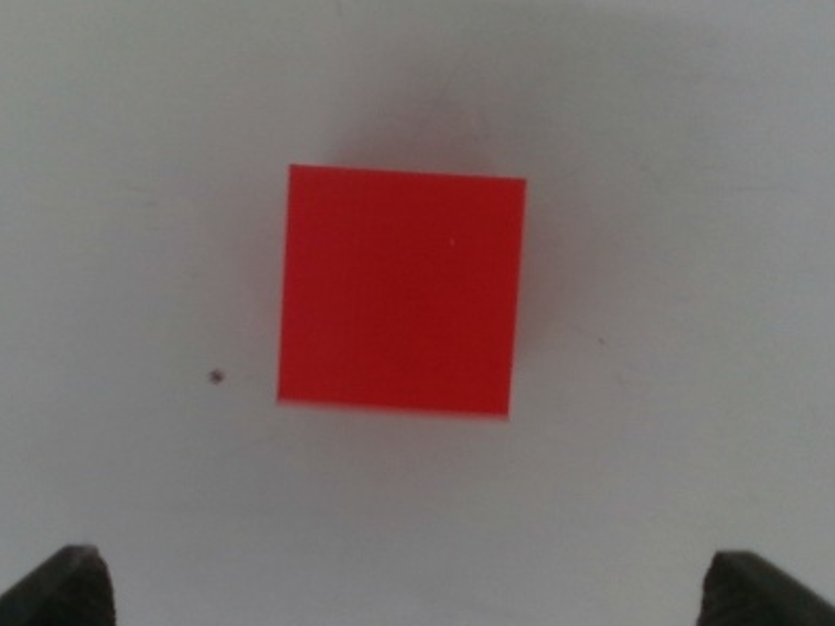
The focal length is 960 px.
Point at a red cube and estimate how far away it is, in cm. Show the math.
Position in the image: (402, 236)
Edge pixels: (393, 407), (407, 175)
Size in the image = √((407 - 393)² + (407 - 175)²) = 232 px
Physical size ≈ 4.9 cm
Depth = focal length · physical size / size in the image = 960 · 4.9 / 232 = 20.3 cm
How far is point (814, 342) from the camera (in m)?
0.26
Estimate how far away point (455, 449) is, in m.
0.26
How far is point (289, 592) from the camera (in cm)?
26.7
